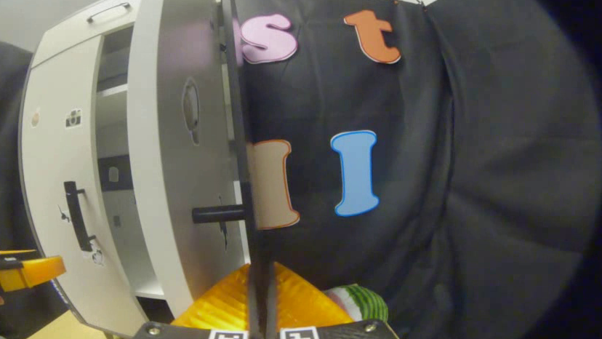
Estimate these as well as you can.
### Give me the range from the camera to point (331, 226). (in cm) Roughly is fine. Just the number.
69

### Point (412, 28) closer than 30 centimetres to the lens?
no

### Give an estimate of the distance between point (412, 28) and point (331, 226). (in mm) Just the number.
846

